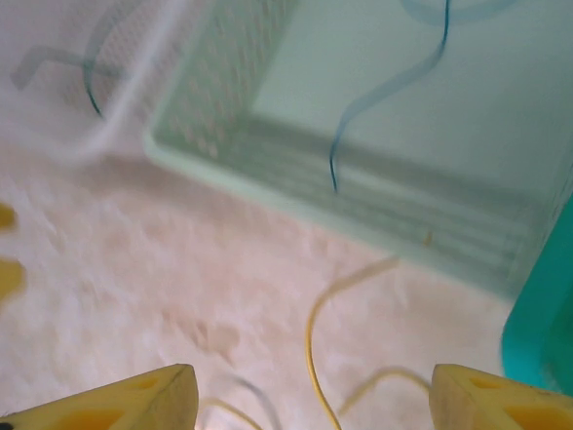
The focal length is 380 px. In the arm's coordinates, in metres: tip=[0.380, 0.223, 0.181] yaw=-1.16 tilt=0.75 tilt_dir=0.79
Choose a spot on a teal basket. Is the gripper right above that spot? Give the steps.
Teal basket: at (563, 331)
Going straight down, the gripper lands at: (398, 348)
Error right in the image: about 0.074 m
Error up in the image: about 0.012 m
Image right, in the arm's axes = (cos(yaw), sin(yaw)) = (cos(-1.16), sin(-1.16)) = (0.399, -0.917)
Image up, in the arm's axes = (-sin(yaw), cos(yaw)) = (0.917, 0.399)
Move = error right * image right + error up * image up = 0.074 * (0.399, -0.917) + 0.012 * (0.917, 0.399) = (0.041, -0.063) m
New position = tip + move = (0.380, 0.223) + (0.041, -0.063) = (0.421, 0.160) m
Distance to move = sqrt(0.041^2 + (-0.063)^2) = 0.075 m
Lined up (within 0.02 m)? 0.075 >= 0.02, so no
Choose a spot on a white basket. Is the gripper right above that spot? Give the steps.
White basket: at (120, 46)
Going straight down, the gripper lands at: (398, 348)
Error right in the image: about -0.261 m
Error up in the image: about 0.295 m
Image right, in the arm's axes = (cos(yaw), sin(yaw)) = (cos(-1.16), sin(-1.16)) = (0.399, -0.917)
Image up, in the arm's axes = (-sin(yaw), cos(yaw)) = (0.917, 0.399)
Move = error right * image right + error up * image up = -0.261 * (0.399, -0.917) + 0.295 * (0.917, 0.399) = (0.166, 0.357) m
New position = tip + move = (0.380, 0.223) + (0.166, 0.357) = (0.546, 0.580) m
Distance to move = sqrt(0.166^2 + 0.357^2) = 0.394 m
Lined up (within 0.02 m)? 0.394 >= 0.02, so no
